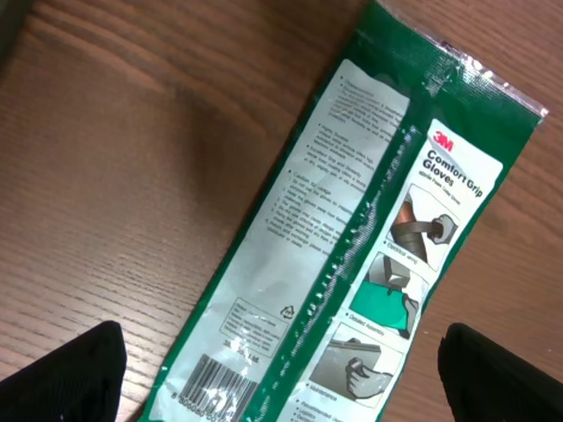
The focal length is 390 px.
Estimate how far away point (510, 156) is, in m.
0.258
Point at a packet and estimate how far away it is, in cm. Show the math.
Position in the image: (414, 129)
Edges: (254, 208), (426, 304)
Size in pixels = sqrt((426 - 254)^2 + (304 - 208)^2) = 197 px
Actual size ≈ 12.4 cm
Distance from the camera = focal length * actual size / size in pixels = 390 * 12.4 / 197 = 24.5 cm
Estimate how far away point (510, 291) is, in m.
0.275
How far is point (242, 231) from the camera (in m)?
0.230
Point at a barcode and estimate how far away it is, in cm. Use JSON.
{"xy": [219, 391], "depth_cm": 22.0}
